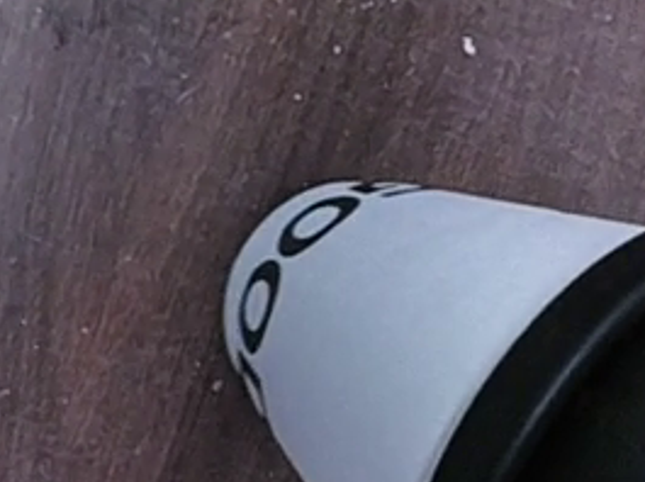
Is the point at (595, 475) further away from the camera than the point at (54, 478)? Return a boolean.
false
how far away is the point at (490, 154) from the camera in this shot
about 8.5 inches
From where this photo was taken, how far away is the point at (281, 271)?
about 6.5 inches
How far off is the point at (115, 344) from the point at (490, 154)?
about 4.2 inches
